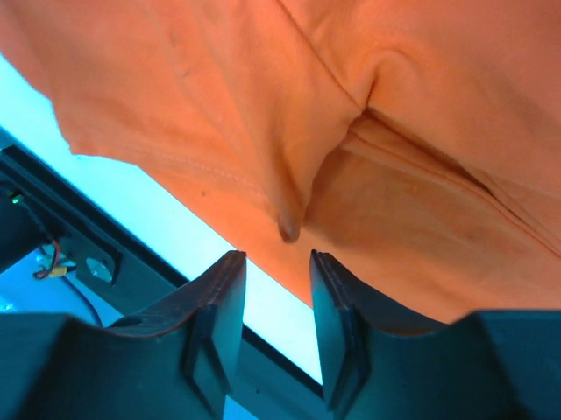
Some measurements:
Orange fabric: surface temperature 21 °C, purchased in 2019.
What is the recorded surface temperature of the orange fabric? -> 21 °C
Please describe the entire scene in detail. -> A large piece of orange fabric with folds and seams lies across a pale, bright surface. The two dark fingers of a gripper extend from the bottom of the view towards a raised fold in the fabric. At the left, there is a dark frame or bar with some small wires beside it.
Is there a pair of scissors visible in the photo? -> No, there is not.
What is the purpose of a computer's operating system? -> An operating system manages a computer's hardware and provides services for the programs that run on it.
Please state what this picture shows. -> The picture shows a dark two-fingered gripper positioned near a folded piece of orange fabric on a pale surface.
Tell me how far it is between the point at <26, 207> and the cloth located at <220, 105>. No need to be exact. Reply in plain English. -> approx 10 inches
